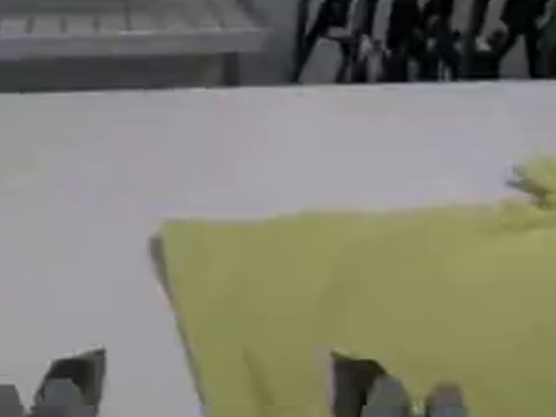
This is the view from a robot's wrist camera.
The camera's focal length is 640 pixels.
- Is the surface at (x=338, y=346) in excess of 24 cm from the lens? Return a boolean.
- True
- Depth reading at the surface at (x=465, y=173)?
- 55.6 cm.
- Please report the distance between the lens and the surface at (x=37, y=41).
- 102.0 cm.
